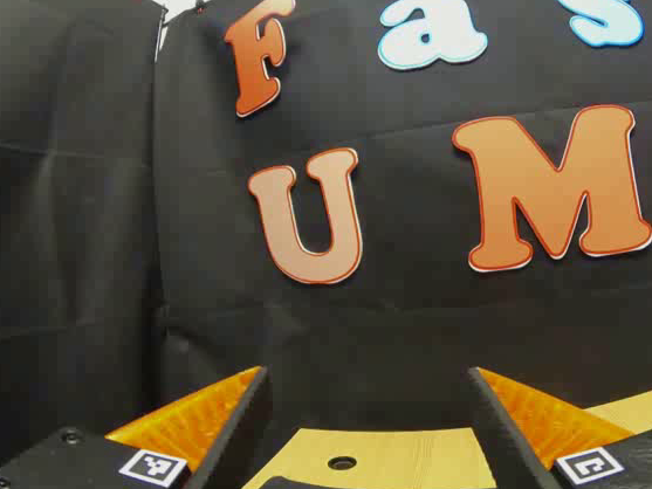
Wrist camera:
1. How far away does the spot at pixel 562,307 sit from the point where this was shot?
576 millimetres
2. the spot at pixel 376,119 further from lens than the spot at pixel 124,296
Write 1 for yes and 0 for no.
0
3. Let me know the depth of the spot at pixel 396,190.
720 millimetres
4. Report the depth value at the spot at pixel 295,218.
839 millimetres
